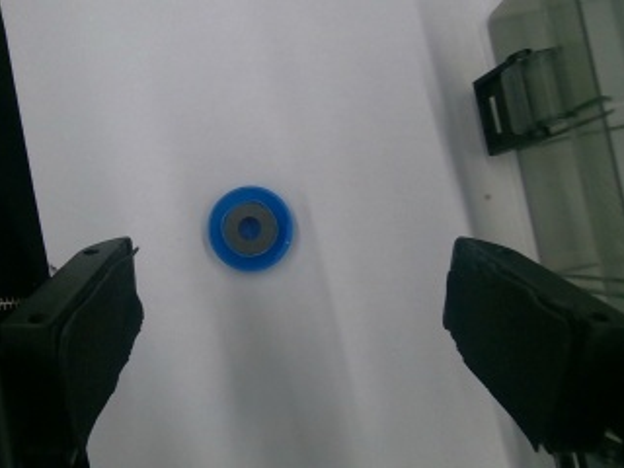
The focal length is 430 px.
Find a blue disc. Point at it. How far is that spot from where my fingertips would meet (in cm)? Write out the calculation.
Where the fingertips would meet: at (286, 258), depth ≈ 11.2 cm
Blue disc: at (252, 223), depth ≈ 14.7 cm
Ahead = object depth - fingertip depth = 14.7 - 11.2 = 3.5 cm
Right of the fingertips ≈ -0.9 cm
Down from the fingertips ≈ -1.0 cm
Straight-line distance = √(ahead² + right² + down²) = √(3.5² + (-0.9)² + (-1.0)²) = 3.7 cm
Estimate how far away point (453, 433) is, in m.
0.15
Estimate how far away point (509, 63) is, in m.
0.13
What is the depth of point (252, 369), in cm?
15.3
